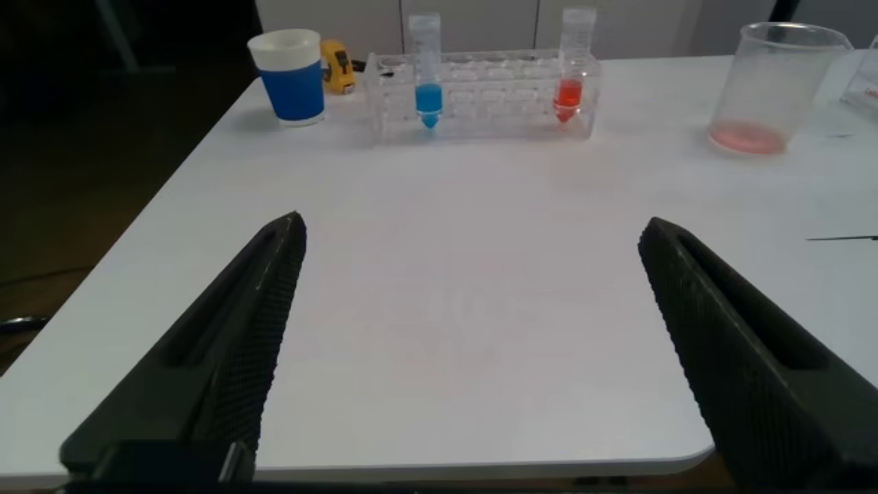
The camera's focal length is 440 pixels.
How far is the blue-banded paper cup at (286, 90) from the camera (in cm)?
49.7
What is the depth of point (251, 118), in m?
0.54
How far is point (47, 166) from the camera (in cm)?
204.2
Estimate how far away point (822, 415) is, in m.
0.06
